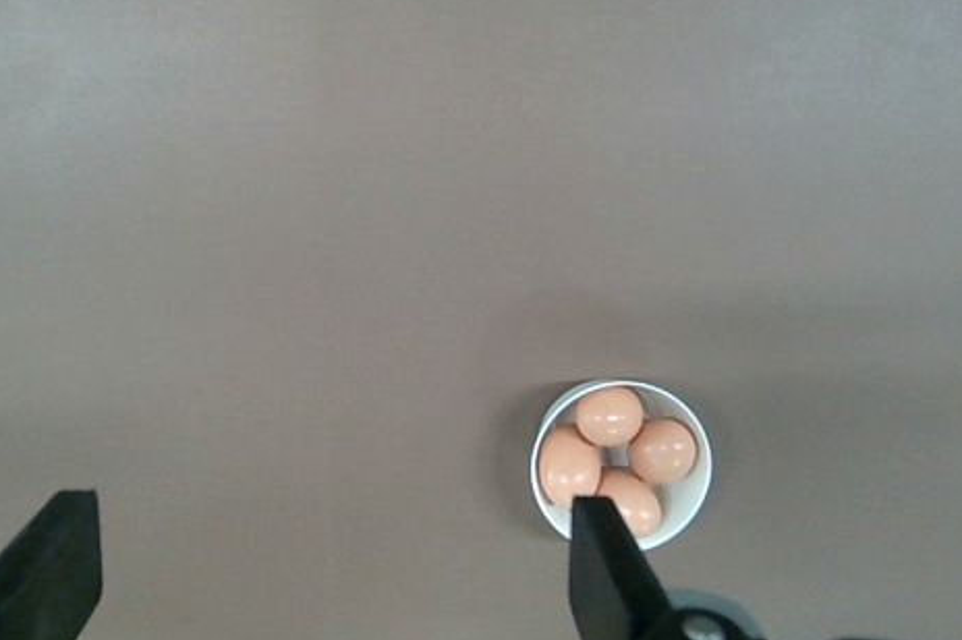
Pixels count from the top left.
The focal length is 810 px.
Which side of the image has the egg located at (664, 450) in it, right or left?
right
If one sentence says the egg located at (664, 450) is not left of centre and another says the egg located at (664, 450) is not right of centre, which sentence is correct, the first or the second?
the first
